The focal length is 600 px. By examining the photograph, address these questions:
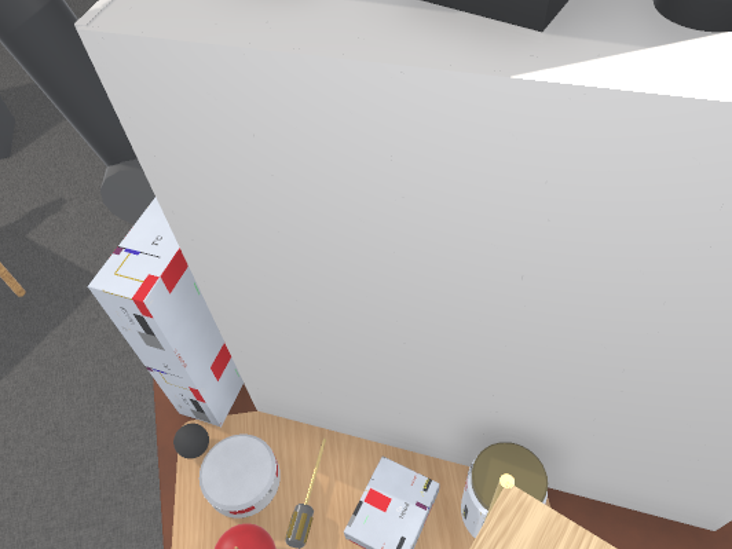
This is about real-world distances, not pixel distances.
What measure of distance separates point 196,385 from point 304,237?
287mm

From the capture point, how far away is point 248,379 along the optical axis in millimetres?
654

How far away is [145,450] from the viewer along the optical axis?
5.119ft

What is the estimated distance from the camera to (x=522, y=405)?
52.2 centimetres

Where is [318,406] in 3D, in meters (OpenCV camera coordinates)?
(-0.053, 0.147, 0.658)

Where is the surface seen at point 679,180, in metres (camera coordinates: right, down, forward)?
(0.155, -0.046, 0.298)

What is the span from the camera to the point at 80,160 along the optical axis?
2.303 metres

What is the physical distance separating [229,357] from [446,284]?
0.359m

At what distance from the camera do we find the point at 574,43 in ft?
0.964

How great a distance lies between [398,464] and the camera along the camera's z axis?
64.5 cm

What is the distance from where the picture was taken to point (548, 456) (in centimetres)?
58.8

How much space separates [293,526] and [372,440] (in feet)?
0.429

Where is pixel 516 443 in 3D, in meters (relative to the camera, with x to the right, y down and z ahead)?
(0.148, 0.167, 0.586)

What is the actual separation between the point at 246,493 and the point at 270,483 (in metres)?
0.026

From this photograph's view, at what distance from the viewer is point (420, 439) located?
64.8 centimetres

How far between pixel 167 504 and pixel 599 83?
61.4 cm

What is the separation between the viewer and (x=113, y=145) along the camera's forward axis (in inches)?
26.52
